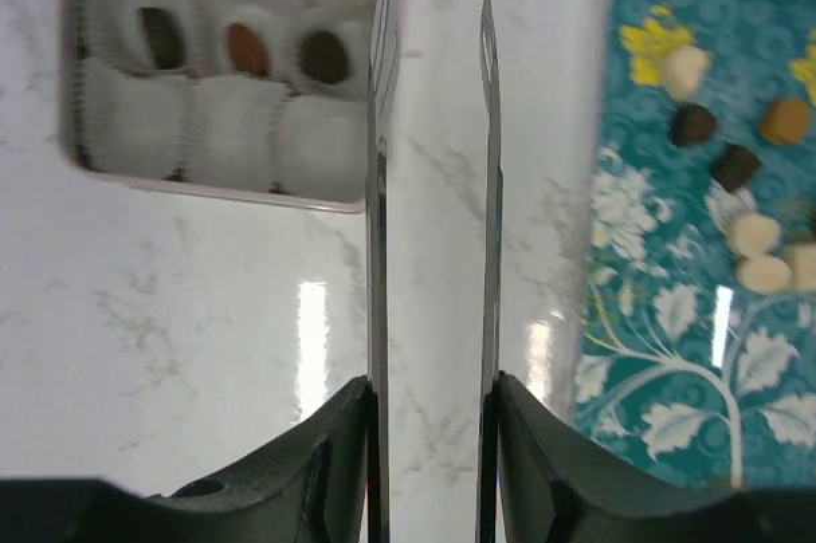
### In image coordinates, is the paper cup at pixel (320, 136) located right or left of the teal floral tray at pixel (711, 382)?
Left.

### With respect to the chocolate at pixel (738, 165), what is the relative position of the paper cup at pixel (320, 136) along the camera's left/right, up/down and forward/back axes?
Left by 11.4 in / up by 0.5 in / back by 0.8 in.

